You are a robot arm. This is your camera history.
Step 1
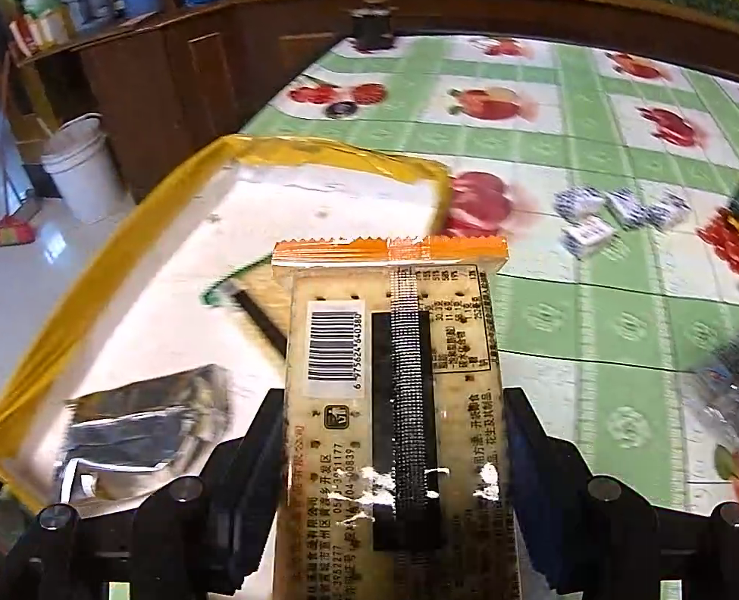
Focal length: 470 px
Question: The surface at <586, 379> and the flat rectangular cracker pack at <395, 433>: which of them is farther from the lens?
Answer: the surface at <586, 379>

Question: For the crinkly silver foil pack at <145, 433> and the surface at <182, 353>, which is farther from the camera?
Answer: the surface at <182, 353>

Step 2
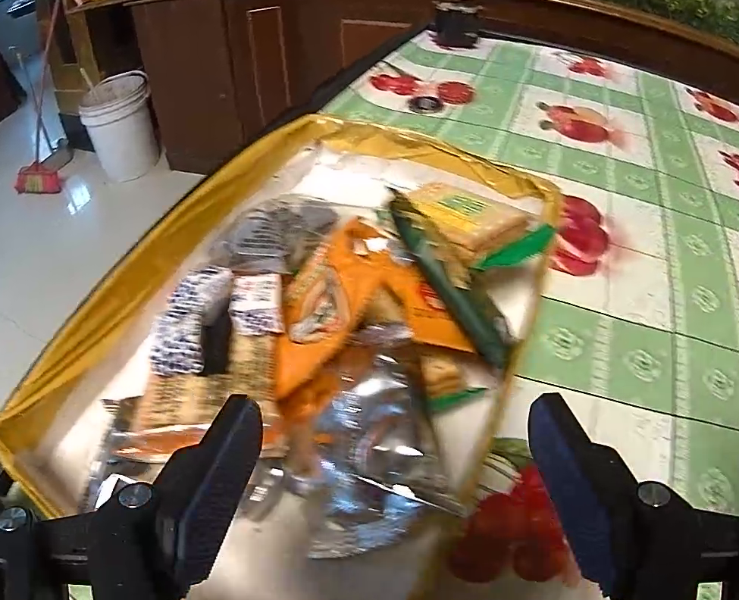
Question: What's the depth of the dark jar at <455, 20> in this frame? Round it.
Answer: roughly 53 cm

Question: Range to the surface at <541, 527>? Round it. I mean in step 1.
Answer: roughly 8 cm

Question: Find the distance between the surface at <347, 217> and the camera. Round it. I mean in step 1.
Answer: roughly 33 cm

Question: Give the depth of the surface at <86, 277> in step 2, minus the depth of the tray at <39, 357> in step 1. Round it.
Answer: 115 cm

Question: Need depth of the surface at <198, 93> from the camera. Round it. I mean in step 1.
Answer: roughly 136 cm

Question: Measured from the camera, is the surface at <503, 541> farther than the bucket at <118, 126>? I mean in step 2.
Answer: no

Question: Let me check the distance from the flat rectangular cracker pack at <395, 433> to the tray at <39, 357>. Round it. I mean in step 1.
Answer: roughly 23 cm

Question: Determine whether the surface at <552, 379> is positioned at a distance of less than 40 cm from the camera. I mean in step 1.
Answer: yes

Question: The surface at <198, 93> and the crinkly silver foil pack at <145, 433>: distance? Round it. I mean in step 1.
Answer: roughly 146 cm

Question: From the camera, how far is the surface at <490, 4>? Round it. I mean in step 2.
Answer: roughly 105 cm

